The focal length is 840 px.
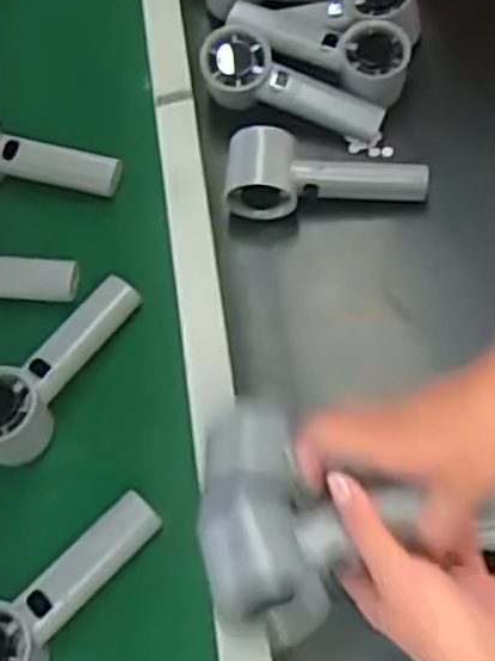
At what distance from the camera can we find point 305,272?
68.5 cm

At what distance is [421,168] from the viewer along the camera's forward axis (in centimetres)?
65.6

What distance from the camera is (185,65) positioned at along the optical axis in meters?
0.742

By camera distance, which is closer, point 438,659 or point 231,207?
point 438,659

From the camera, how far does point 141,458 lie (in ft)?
2.510

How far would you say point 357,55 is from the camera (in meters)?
0.676

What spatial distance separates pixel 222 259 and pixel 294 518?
28.2 centimetres

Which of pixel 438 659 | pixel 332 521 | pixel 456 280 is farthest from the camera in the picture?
pixel 456 280

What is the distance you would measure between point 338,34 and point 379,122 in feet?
0.268

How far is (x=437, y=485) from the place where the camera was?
1.471ft

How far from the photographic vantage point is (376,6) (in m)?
0.681

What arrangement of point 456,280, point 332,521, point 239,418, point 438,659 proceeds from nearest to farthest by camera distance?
point 438,659, point 332,521, point 239,418, point 456,280

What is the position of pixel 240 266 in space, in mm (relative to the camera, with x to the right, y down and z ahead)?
(-6, -53, 691)

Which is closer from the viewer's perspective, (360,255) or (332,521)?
(332,521)

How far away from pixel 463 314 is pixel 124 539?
30.3 cm

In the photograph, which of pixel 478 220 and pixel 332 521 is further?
pixel 478 220

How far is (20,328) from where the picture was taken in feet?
2.268

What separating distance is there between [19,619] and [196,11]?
52.5cm

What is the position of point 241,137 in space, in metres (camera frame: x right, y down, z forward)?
(-0.005, -0.156, 0.671)

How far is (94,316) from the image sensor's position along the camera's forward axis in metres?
0.652

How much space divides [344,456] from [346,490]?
0.074ft

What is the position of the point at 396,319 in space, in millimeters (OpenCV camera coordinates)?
(118, -10, 672)

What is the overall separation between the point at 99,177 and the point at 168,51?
141 mm
